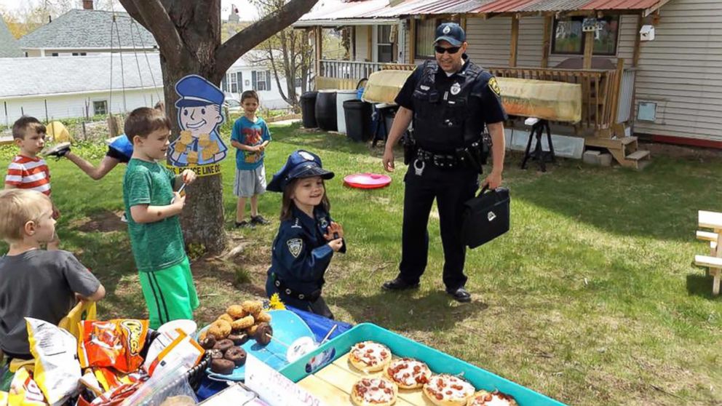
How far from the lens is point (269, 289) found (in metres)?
3.26

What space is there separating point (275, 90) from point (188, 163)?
144 feet

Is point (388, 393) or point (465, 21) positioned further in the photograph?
point (465, 21)

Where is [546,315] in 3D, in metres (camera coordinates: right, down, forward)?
(1.41, 0.85, 4.21)

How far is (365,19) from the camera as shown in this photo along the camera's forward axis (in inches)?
627

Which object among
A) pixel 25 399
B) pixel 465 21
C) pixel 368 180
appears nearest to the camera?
pixel 25 399

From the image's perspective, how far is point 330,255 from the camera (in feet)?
9.88

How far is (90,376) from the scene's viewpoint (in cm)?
211

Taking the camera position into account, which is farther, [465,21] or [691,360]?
[465,21]

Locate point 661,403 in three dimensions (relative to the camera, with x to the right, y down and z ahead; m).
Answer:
(1.70, 1.13, 3.14)

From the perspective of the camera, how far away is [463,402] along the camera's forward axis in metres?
2.06

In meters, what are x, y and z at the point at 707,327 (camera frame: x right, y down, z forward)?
(2.50, 0.89, 4.01)

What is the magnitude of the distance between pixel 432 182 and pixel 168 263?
203cm

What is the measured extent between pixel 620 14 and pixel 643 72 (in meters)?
1.31

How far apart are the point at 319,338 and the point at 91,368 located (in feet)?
3.30

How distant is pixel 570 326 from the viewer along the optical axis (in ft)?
13.2

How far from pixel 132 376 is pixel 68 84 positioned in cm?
3725

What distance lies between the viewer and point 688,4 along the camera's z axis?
1009cm

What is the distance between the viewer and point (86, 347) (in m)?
2.19

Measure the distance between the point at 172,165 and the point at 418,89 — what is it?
1.95m

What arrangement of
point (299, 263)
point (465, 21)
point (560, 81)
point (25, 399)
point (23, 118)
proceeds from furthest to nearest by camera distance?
1. point (465, 21)
2. point (560, 81)
3. point (23, 118)
4. point (299, 263)
5. point (25, 399)

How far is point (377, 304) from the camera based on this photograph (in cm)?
438

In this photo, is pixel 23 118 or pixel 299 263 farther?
pixel 23 118
